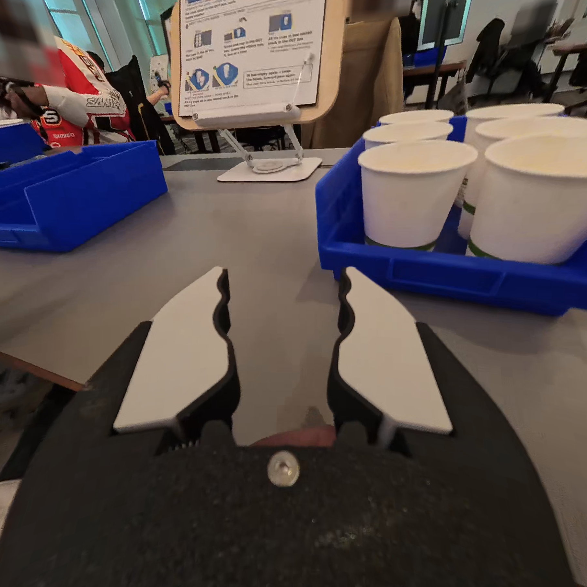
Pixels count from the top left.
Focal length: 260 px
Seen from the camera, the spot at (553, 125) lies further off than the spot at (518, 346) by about 4 centimeters.
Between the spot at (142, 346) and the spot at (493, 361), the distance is 23 centimeters.
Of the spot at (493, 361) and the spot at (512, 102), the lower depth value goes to the spot at (493, 361).
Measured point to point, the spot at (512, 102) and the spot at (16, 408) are 709 centimeters apart.
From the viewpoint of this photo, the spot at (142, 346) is 8 centimeters away.
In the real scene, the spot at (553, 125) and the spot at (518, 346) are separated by 21 centimeters, point to point.
